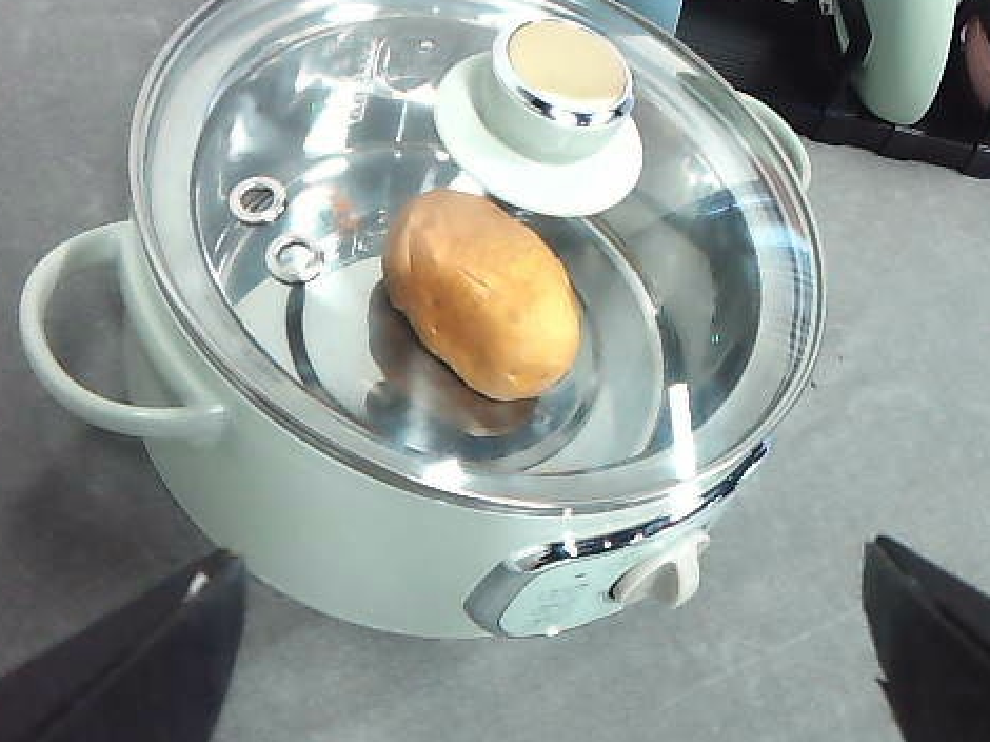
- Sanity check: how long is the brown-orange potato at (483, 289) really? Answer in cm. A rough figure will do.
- 9 cm
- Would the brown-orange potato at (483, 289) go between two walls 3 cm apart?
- No
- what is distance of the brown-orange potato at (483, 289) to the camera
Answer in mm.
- 358 mm
